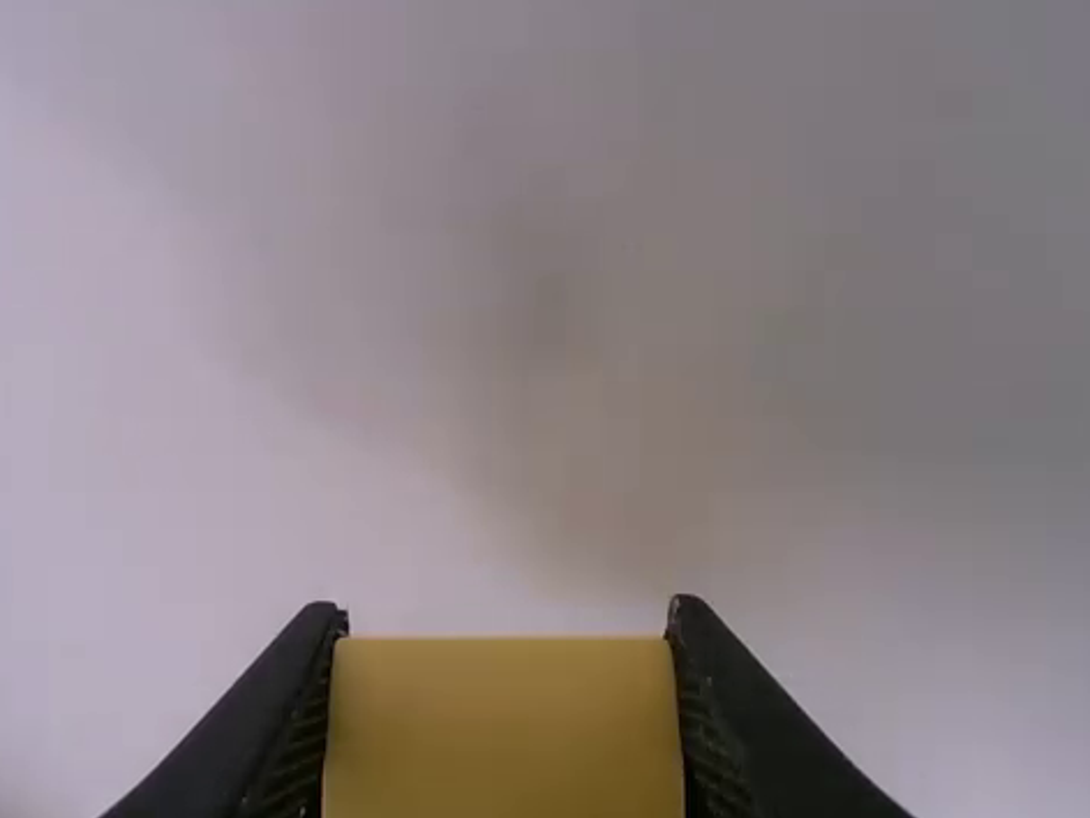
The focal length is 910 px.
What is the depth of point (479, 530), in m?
0.145
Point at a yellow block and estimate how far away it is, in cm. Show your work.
Pixel: (474, 747)
Opposite edges: (329, 749), (680, 749)
Span in pixels = 680 - 329 = 351 px
Real span ≈ 3.1 cm
Depth = focal length × real span / span in pixels = 910 × 3.1 / 351 = 8.0 cm
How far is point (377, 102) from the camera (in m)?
0.107
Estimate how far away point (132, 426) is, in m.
0.166
